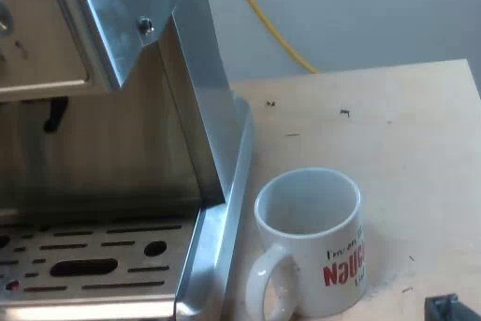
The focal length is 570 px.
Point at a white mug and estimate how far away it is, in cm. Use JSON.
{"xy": [310, 244], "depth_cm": 40.8}
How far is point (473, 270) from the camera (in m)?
0.482
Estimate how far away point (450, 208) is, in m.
0.541
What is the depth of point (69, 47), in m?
0.304
